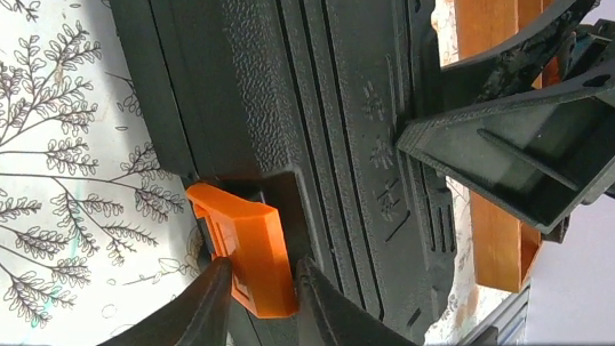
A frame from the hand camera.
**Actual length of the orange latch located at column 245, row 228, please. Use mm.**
It comes to about 43 mm.

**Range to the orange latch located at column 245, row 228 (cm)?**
The orange latch located at column 245, row 228 sits about 13.1 cm away.

